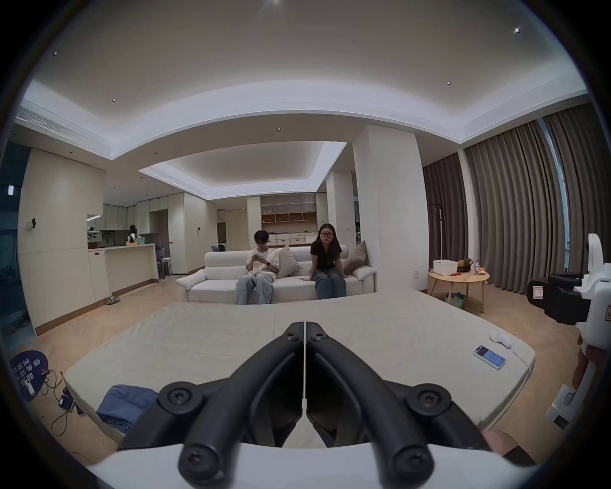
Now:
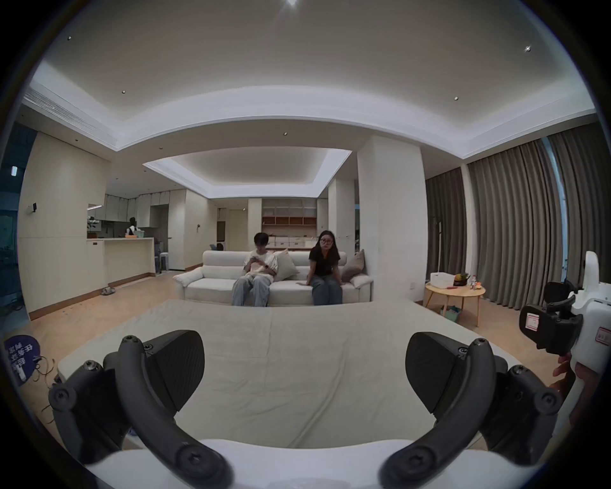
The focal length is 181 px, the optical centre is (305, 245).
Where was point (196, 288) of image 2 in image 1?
[199, 290]
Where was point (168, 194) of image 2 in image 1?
[166, 199]
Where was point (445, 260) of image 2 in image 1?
[448, 247]
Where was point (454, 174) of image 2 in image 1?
[451, 160]
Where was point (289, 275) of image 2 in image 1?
[292, 271]
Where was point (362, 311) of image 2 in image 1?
[366, 302]
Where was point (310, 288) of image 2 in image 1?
[313, 283]
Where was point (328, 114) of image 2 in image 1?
[320, 107]
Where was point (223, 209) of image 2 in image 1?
[222, 210]
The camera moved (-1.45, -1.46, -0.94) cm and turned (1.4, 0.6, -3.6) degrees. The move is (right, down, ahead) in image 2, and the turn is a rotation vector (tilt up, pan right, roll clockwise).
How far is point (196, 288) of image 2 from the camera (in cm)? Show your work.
Match in image 1: (199, 290)
Lens distortion: too large to triangulate
Depth by eye ≈ 204.7 cm
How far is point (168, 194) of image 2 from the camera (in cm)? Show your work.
Match in image 1: (166, 199)
Lens distortion: too large to triangulate
Depth by eye ≈ 420.5 cm
